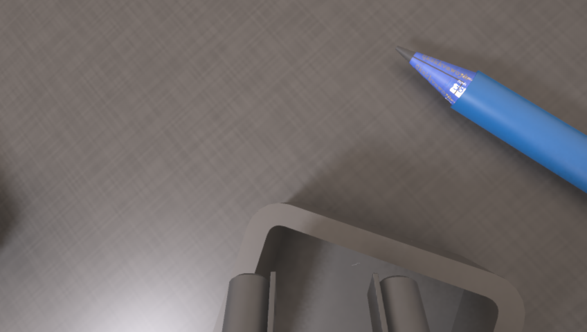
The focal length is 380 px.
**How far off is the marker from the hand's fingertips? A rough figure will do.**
Around 10 cm.

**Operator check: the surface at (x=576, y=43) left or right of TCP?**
Right.

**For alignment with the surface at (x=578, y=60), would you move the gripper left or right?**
Right.

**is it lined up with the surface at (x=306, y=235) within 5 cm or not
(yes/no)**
Yes.

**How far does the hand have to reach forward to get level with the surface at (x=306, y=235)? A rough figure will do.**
Around 5 cm.

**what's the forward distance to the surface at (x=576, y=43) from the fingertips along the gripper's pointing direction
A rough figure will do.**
Around 10 cm.

